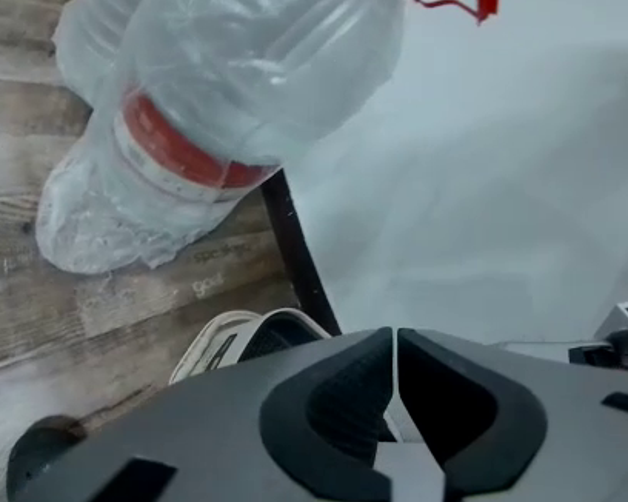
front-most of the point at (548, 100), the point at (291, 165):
the point at (548, 100)
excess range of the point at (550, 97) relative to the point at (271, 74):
4 cm
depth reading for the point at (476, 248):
31 cm
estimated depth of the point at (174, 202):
29 cm
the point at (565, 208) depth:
21 cm
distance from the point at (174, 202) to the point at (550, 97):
56 cm
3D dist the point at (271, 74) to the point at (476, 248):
36 cm
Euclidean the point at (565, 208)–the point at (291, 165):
54 cm
